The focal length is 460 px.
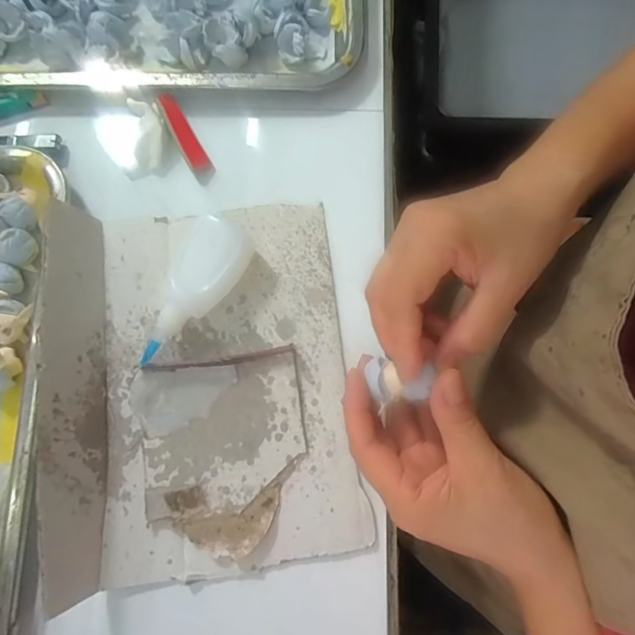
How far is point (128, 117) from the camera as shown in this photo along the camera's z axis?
34.0 cm

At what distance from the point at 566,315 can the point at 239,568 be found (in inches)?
9.13

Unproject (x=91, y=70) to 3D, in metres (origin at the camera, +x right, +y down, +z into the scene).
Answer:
(-0.168, -0.184, 0.344)

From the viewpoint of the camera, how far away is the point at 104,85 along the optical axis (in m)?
0.34

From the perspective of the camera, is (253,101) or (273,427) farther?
(253,101)

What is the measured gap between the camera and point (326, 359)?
305 mm

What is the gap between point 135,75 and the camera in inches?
13.43

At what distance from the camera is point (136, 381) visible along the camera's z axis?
0.30 meters

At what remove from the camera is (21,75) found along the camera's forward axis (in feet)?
1.12

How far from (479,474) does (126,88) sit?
1.148ft

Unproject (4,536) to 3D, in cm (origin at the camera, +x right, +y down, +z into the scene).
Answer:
(-18.2, 12.7, 26.9)

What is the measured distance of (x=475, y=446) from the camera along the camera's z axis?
9.07 inches

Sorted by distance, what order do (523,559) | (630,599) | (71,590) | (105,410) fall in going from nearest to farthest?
1. (630,599)
2. (523,559)
3. (71,590)
4. (105,410)

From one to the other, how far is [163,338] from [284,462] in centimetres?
11.3

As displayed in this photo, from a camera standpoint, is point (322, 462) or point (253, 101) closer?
point (322, 462)

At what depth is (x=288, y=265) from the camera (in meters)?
0.32

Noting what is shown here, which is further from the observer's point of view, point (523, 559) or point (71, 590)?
point (71, 590)

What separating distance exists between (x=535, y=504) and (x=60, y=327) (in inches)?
10.79

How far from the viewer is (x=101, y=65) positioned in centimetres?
34.4

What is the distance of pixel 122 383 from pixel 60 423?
0.05m

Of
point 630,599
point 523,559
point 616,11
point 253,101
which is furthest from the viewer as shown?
point 616,11

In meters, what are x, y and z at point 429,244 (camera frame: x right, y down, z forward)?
(0.053, -0.035, 0.220)

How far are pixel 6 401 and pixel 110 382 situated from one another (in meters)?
0.07
